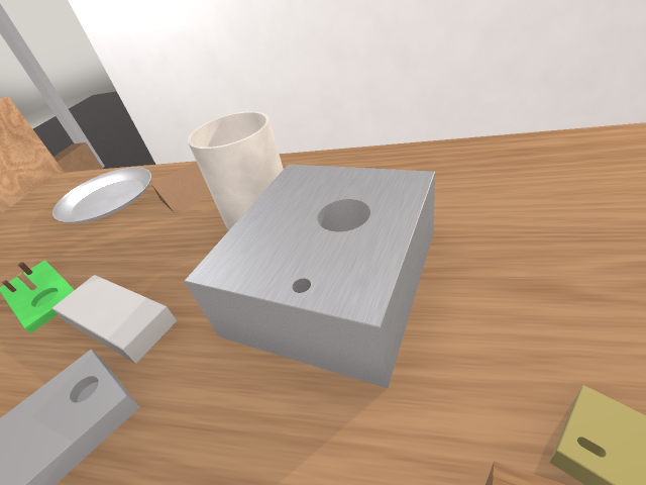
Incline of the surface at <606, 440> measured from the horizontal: 0°
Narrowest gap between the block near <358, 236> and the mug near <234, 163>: 1.7 centimetres
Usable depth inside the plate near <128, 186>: 1.2 centimetres
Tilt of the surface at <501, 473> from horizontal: 0°
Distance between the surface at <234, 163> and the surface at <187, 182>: 17.5 centimetres
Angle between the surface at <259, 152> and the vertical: 0°
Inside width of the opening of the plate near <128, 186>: 13.3 centimetres
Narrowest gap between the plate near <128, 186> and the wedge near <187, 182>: 2.1 centimetres
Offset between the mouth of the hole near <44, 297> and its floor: 0.6 centimetres
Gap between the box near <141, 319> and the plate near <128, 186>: 13.4 centimetres
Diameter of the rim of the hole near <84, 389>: 2.0 centimetres
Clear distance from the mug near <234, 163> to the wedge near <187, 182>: 3.6 centimetres
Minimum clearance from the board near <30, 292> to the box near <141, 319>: 1.5 centimetres
